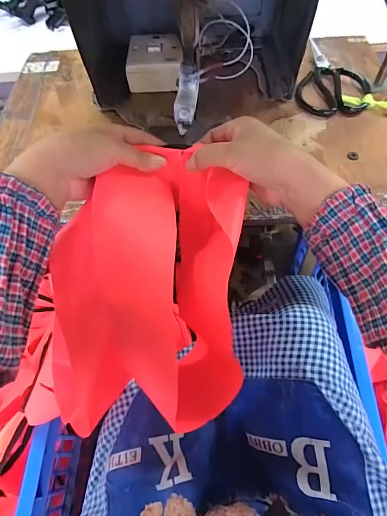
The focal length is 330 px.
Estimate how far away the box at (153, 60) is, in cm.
51.8
